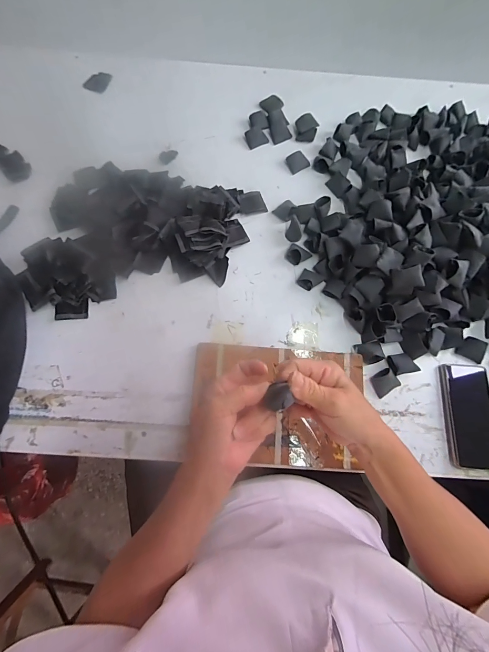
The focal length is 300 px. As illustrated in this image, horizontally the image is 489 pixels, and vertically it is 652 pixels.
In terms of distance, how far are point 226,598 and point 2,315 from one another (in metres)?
0.477

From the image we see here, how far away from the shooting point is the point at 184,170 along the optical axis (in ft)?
2.022

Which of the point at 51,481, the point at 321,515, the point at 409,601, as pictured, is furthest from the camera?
the point at 51,481

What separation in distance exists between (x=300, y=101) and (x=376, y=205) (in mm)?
333

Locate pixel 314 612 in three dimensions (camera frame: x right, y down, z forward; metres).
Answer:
(0.052, 0.212, 0.224)

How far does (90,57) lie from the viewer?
712mm

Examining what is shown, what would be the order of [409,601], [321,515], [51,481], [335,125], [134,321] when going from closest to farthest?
[409,601], [321,515], [134,321], [335,125], [51,481]

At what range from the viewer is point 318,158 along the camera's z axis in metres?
0.640

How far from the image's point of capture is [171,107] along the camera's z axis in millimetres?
721

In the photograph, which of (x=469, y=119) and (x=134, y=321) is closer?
(x=134, y=321)

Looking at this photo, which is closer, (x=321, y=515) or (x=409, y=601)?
(x=409, y=601)

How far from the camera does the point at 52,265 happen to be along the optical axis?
51.3 centimetres

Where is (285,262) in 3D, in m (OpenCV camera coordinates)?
(0.078, -0.120, 0.570)

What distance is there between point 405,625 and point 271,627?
93mm

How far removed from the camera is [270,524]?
1.087 feet

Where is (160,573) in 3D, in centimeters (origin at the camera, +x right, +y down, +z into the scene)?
(-7.8, 22.9, 27.9)

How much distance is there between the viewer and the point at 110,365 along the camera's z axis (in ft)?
1.649

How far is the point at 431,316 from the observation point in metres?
0.499

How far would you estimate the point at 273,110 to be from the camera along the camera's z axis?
663 millimetres

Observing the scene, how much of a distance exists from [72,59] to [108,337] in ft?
2.269

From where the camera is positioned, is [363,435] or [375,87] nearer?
[363,435]

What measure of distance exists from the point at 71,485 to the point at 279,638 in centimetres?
119.2

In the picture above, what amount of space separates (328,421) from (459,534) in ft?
0.545
